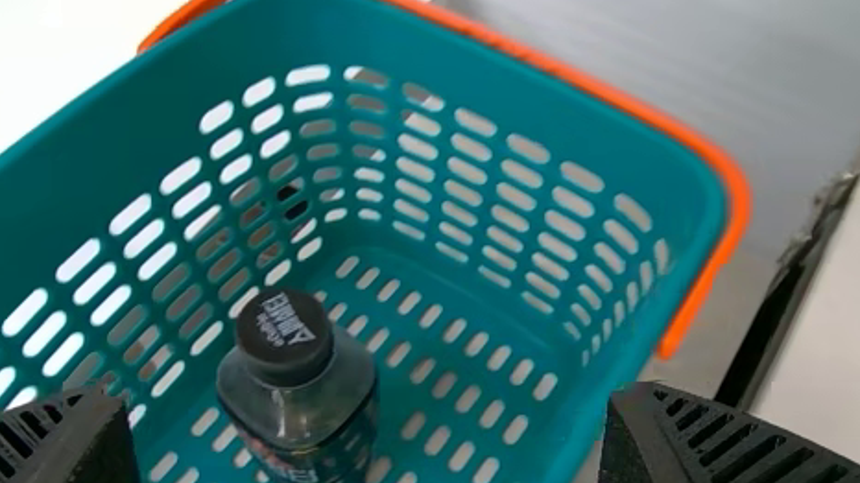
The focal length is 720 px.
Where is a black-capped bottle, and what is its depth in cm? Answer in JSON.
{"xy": [303, 404], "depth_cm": 31.2}
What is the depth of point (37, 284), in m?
0.326
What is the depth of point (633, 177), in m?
0.355
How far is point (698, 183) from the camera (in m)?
0.316
